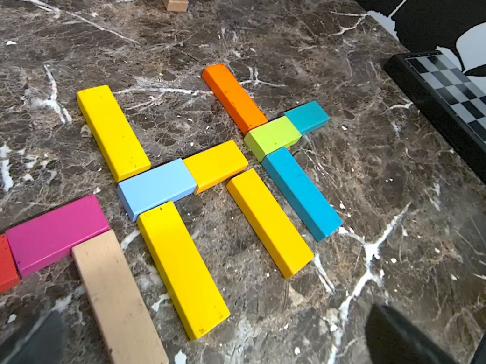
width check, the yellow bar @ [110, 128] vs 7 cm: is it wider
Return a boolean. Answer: False
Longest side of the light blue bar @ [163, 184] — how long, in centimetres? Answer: 6.2 cm.
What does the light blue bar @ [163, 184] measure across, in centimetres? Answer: 3.0 cm.
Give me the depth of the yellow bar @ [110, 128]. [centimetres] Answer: 27.5 cm.
